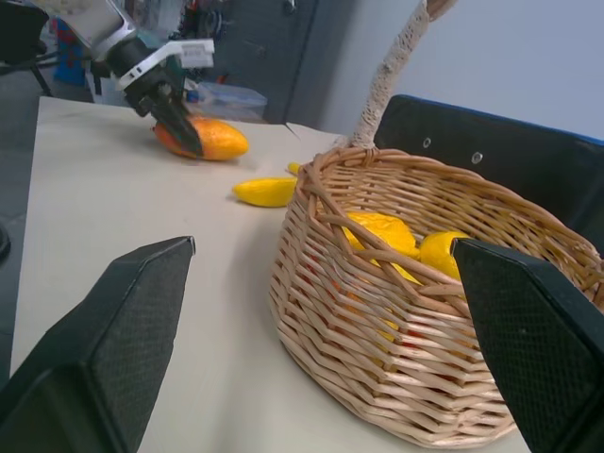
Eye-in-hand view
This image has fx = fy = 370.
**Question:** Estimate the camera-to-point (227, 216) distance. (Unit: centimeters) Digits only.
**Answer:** 36.4

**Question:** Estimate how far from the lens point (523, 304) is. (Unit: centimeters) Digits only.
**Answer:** 7.1

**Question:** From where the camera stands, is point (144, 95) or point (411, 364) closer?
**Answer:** point (411, 364)

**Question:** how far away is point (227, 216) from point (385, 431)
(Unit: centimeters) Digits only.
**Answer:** 23.5

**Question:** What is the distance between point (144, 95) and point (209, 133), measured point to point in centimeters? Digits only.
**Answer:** 7.7

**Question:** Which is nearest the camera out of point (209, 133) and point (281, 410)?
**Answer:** point (281, 410)

